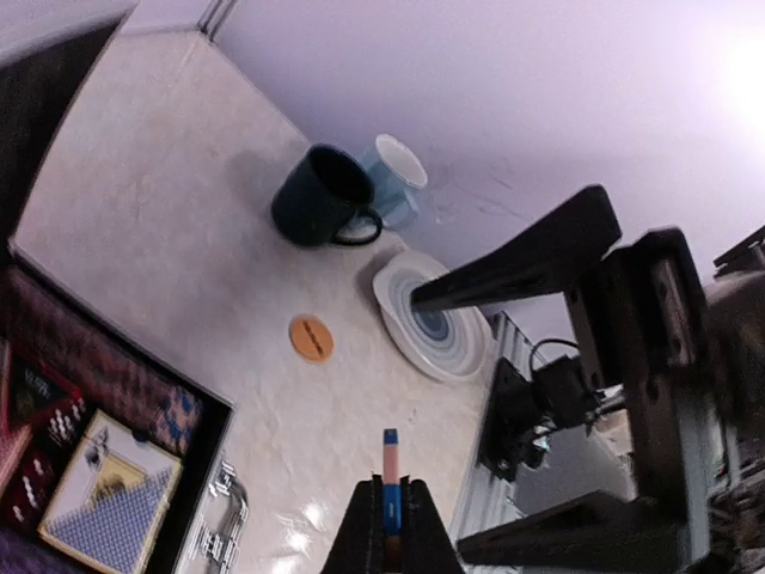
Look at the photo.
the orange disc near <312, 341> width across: 5.0 cm.
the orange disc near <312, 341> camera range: 40.3 cm.
